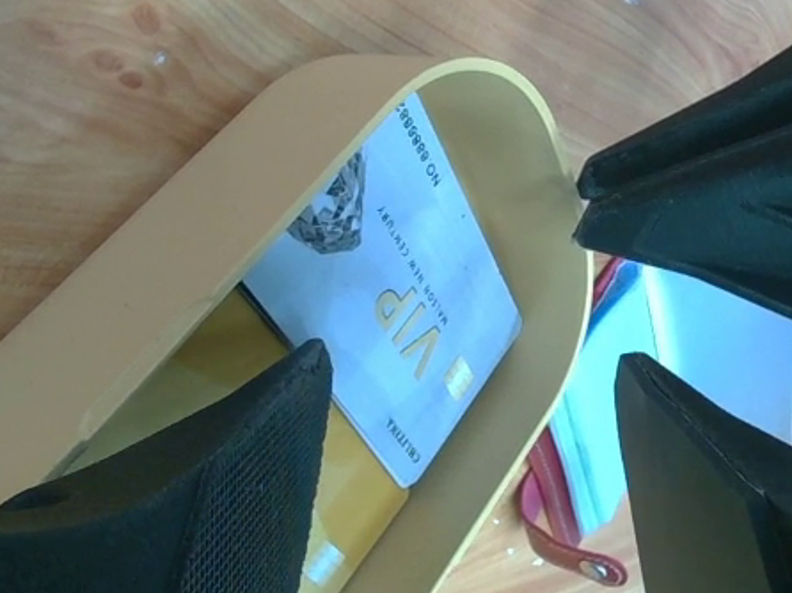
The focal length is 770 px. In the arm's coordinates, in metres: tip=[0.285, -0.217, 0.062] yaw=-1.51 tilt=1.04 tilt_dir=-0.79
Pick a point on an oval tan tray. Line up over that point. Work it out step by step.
Oval tan tray: at (29, 405)
Going straight down, the gripper lands at: (373, 334)
Offset right in the picture ~ -0.071 m
Offset up in the picture ~ 0.009 m (measured in the arm's xy plane; from this camera angle, the point appears below the landing spot)
Picture right, in the arm's axes = (cos(yaw), sin(yaw)) = (cos(-1.51), sin(-1.51)) = (0.061, -0.998)
Picture up, in the arm's axes = (-sin(yaw), cos(yaw)) = (0.998, 0.061)
Move = offset right * picture right + offset up * picture up = -0.071 * (0.061, -0.998) + 0.009 * (0.998, 0.061) = (0.005, 0.071) m
New position = tip + move = (0.285, -0.217) + (0.005, 0.071) = (0.290, -0.146) m
Distance to move = sqrt(0.005**2 + 0.071**2) = 0.071 m
Lined up before moving (within 0.02 m)? 0.071 >= 0.02, so no
